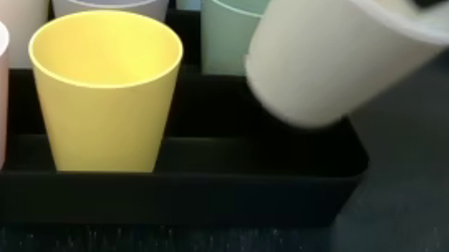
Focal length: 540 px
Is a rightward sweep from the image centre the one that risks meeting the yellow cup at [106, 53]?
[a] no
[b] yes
a
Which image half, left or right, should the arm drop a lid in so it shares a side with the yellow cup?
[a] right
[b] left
b
